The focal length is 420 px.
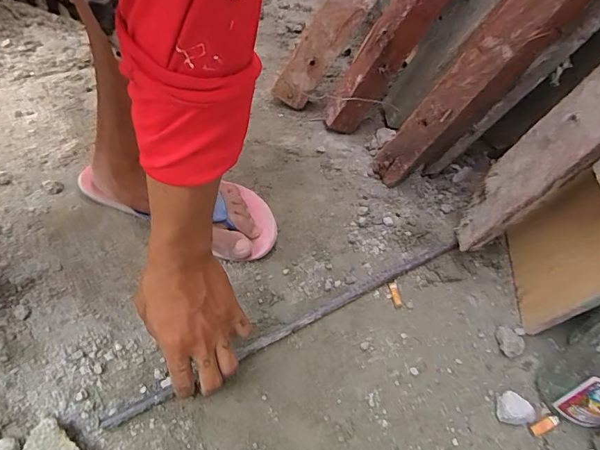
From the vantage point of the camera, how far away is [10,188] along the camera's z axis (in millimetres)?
529

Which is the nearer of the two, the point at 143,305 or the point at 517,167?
the point at 143,305

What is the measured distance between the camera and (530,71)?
49.6 cm

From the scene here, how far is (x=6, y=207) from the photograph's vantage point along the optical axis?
508 millimetres

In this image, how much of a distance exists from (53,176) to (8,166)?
6.3cm

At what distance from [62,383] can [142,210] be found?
20.4 cm

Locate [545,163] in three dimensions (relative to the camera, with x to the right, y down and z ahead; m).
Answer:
(0.238, -0.060, 0.421)

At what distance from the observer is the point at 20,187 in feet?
1.75

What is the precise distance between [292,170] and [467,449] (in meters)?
0.40

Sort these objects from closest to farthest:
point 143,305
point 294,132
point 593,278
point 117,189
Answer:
1. point 143,305
2. point 593,278
3. point 117,189
4. point 294,132

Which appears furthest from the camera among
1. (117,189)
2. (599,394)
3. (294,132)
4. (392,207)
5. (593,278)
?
(294,132)

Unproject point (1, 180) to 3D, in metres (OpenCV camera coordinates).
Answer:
(-0.390, -0.057, 0.532)

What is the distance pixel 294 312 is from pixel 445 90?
1.025ft

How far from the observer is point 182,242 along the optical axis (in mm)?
315

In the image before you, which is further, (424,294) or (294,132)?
(294,132)

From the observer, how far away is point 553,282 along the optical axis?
0.48 meters

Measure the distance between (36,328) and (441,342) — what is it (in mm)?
426

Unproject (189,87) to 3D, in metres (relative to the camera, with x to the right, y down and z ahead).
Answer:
(-0.059, -0.074, 0.224)

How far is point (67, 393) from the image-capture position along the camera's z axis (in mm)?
381

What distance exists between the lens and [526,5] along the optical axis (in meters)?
0.42

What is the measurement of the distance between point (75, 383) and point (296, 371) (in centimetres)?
21.2

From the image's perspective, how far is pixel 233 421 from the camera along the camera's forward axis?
1.271 ft

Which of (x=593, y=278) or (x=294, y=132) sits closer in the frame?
(x=593, y=278)
